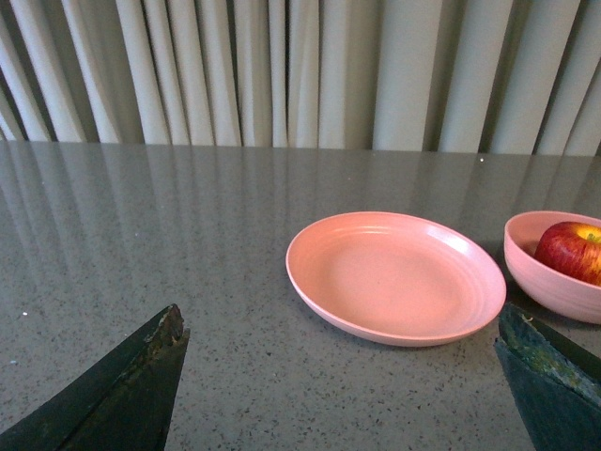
> Depth reading at the plate at (394, 276) in centimeters? No need to be exact. Answer in JSON.
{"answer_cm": 36}
> Do you know how far the fingertips are from the bowl at (535, 276) in centimeters? No need to be exact. Answer in JSON.
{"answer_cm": 27}
> Which side would I find the plate at (394, 276) on relative to my fingers, left or right? Answer in JSON.
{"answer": "right"}
